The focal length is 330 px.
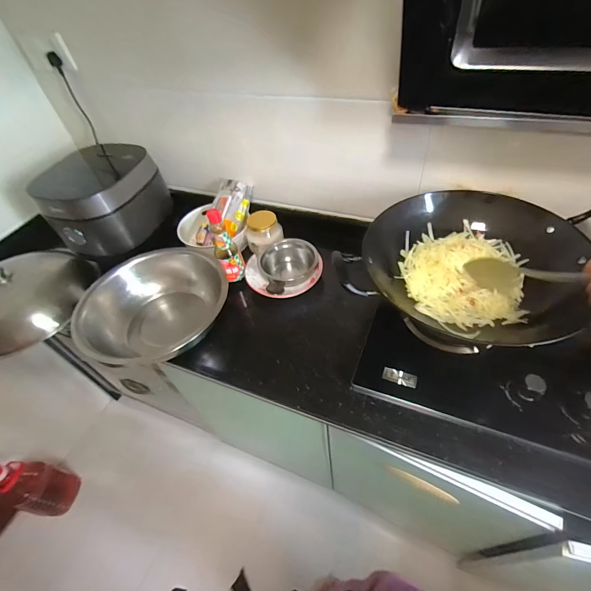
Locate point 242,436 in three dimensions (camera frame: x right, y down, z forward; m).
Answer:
(-0.179, 0.484, 1.139)

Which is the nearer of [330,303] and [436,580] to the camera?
[330,303]

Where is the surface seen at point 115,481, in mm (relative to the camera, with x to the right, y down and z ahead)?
(-829, 863, 1559)

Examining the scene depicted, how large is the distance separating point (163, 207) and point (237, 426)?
0.754 metres

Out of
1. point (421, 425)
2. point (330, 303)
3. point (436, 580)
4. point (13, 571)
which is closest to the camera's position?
point (421, 425)

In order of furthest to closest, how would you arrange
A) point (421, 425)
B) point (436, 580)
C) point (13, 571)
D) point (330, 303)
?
1. point (13, 571)
2. point (436, 580)
3. point (330, 303)
4. point (421, 425)

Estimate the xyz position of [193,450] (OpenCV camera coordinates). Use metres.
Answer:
(-0.442, 0.682, 1.464)

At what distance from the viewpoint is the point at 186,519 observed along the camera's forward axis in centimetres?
139.7

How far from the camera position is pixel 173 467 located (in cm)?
146.9

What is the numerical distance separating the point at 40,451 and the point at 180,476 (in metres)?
0.566

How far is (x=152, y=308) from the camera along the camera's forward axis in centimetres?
89.8

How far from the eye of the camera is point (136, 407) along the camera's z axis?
164.6 centimetres

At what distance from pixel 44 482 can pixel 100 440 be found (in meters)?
0.307

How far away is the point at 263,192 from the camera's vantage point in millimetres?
1076

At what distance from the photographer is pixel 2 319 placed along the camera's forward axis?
91.7 cm

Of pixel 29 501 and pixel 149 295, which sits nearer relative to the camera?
pixel 149 295

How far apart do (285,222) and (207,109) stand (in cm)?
39.0

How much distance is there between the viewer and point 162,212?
106.0 cm

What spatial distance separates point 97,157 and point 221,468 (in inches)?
49.41

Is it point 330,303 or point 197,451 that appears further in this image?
point 197,451

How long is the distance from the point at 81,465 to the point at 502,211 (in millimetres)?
1848

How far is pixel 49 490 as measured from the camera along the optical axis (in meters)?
1.271

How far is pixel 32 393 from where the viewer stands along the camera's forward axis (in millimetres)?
1295
